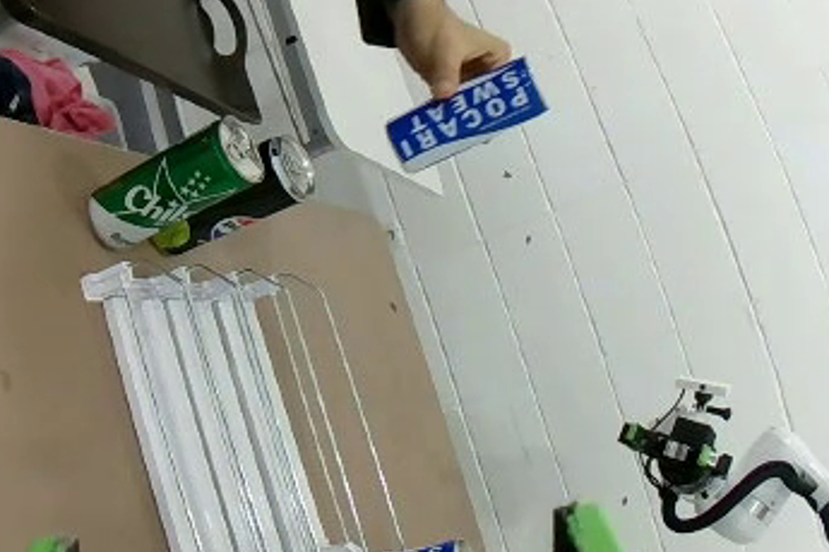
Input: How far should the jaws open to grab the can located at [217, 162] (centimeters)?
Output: 4.7 cm.
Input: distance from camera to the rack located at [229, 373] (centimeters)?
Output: 71.9 cm.
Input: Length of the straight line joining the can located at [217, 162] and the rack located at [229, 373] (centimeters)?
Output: 21.0 cm.
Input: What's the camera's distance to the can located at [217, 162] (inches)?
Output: 22.9 in.
